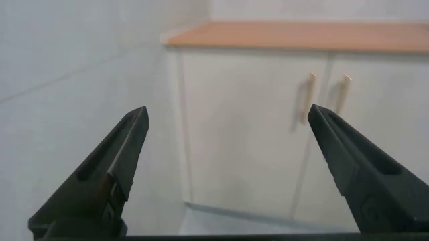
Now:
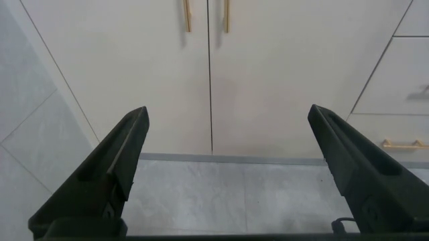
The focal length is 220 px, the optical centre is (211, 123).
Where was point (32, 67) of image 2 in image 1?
[171, 137]
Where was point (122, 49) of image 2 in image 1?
[243, 131]
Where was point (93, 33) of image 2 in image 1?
[225, 118]
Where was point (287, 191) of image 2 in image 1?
out of view
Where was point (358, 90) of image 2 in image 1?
out of view
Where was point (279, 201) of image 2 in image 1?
out of view
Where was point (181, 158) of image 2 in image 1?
[253, 219]
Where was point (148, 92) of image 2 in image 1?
[251, 162]
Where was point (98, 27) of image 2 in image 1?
[231, 115]
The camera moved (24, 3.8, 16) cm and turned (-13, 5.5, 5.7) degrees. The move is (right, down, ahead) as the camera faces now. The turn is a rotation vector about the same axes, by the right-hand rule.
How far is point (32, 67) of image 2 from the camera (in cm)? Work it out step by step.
In image 1: (171, 137)
Lens distortion: small
With the camera's turn undone = (171, 137) rotated by (13, -5.5, -5.7) degrees = (147, 92)
Shift in x = 147 - 32 = 115 px
Pixels from centre = 147 - 211 = -64 px
Depth = (focal length * move right - pixels from centre * move ahead) / shift = (220 * 24 - (-64) * 16) / 115 = (5280 - (-1024)) / 115 = 6304 / 115 = 54.8 cm
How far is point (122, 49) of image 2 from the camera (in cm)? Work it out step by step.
In image 1: (243, 131)
Lens distortion: small
With the camera's turn undone = (243, 131) rotated by (13, -5.5, -5.7) degrees = (220, 79)
Shift in x = 220 - 122 = 98 px
Pixels from centre = 220 - 211 = 9 px
Depth = (focal length * move right - pixels from centre * move ahead) / shift = (220 * 24 - 9 * 16) / 98 = (5280 - 144) / 98 = 5136 / 98 = 52.4 cm
